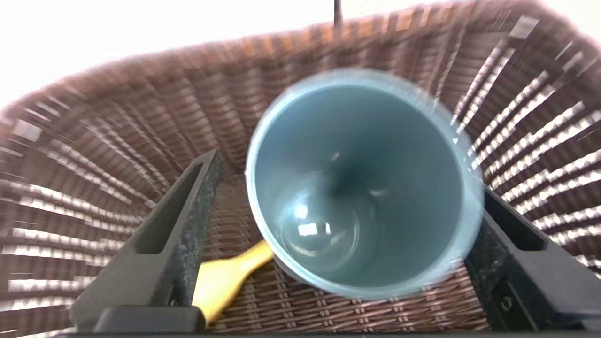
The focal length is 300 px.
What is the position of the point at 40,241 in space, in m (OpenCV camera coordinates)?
(-0.129, 0.035, 0.149)

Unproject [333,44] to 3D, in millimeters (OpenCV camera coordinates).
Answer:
(17, -66, 159)

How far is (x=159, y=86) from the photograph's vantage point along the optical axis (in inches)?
6.36

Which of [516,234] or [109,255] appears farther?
[109,255]

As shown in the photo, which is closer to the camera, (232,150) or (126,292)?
(126,292)

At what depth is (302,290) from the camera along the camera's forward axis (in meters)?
0.193

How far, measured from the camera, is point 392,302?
0.188 m

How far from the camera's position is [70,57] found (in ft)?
0.516

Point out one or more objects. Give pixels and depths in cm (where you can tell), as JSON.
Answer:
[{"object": "blue cup", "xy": [362, 183]}, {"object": "yellow handle", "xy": [220, 281], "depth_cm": 18.2}]

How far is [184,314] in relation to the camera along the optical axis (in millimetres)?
62

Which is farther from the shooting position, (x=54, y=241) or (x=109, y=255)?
(x=109, y=255)

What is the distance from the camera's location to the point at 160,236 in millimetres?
84

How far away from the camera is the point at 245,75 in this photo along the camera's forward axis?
165mm

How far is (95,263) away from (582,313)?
0.688 ft

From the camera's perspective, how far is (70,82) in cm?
15.7

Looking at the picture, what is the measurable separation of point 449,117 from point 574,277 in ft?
0.511

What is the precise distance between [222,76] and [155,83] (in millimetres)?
35

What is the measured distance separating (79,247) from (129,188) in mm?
53
